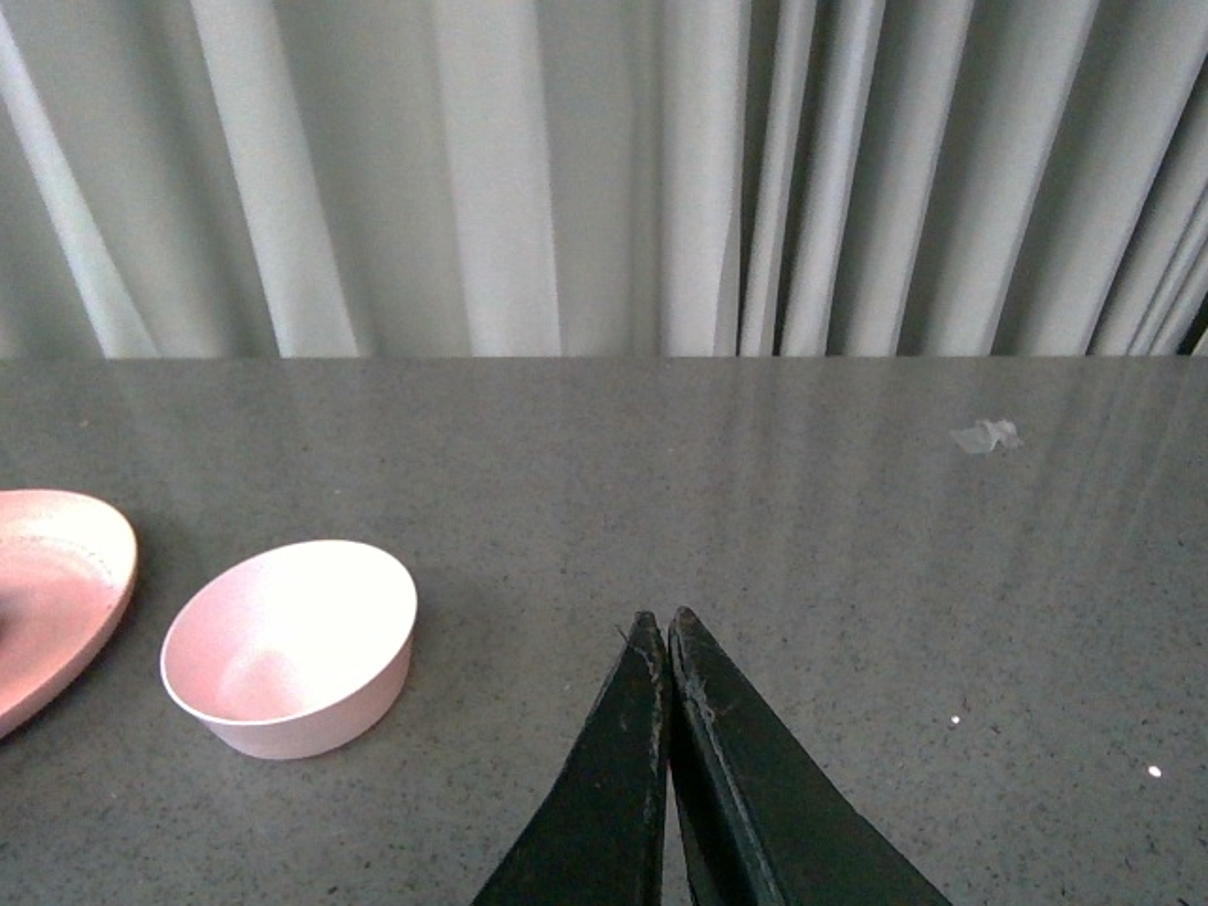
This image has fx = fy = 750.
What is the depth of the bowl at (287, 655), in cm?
35.8
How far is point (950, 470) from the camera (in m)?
0.548
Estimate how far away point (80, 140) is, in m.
0.596
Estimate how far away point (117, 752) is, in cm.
35.4
